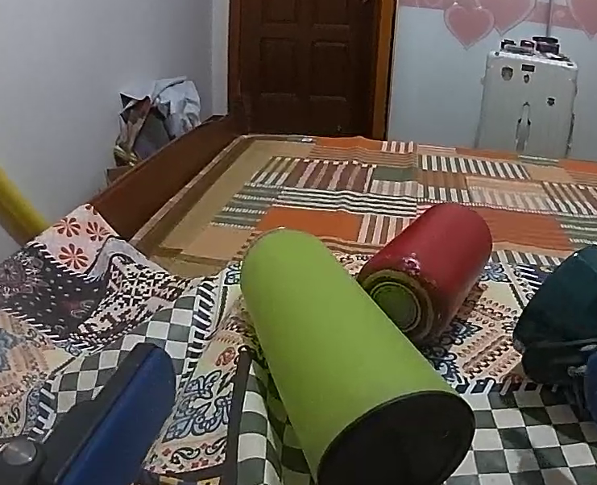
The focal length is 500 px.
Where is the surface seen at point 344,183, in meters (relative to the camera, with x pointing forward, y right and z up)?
(1.093, 0.101, 0.132)

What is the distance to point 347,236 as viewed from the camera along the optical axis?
0.851 meters

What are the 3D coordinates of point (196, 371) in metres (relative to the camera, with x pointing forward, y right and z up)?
(0.278, -0.061, -0.074)

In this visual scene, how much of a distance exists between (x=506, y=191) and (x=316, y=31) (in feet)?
6.419

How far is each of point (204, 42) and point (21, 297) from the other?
2490 millimetres

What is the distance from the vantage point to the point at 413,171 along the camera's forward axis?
1.162 metres

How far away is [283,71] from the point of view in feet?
9.125

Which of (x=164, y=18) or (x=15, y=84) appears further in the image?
(x=164, y=18)

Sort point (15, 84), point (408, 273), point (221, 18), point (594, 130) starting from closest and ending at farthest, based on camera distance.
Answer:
point (408, 273) < point (15, 84) < point (594, 130) < point (221, 18)

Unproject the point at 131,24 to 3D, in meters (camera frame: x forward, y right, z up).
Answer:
(1.820, -0.716, 0.868)

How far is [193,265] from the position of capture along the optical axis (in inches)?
30.02

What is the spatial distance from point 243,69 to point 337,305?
2.825 meters

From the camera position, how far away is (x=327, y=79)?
9.004 feet

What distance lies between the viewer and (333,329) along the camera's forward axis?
0.673 feet

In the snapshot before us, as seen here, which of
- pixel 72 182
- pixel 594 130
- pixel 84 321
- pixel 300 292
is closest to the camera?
pixel 300 292

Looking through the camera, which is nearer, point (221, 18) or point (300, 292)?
point (300, 292)

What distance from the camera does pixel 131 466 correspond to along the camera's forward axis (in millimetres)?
93

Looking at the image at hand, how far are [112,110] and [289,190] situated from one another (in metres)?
1.116

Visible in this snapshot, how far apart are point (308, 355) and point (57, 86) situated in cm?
155.5

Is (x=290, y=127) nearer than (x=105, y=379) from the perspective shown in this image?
No

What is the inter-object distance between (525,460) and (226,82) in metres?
2.923

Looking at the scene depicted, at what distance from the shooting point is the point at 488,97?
1725mm

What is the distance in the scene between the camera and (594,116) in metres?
1.953
